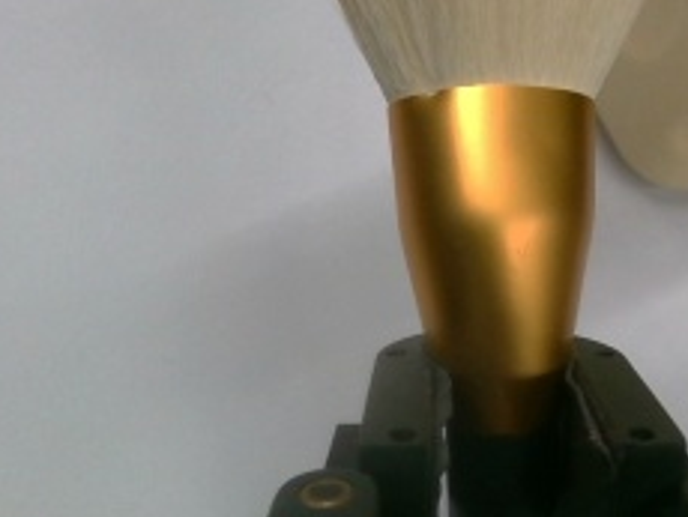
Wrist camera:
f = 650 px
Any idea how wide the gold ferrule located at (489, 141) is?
2.0cm
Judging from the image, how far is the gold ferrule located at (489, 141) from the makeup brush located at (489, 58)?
0.8cm
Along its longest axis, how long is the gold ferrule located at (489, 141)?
3.8cm
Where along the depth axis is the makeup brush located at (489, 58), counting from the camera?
6.5cm
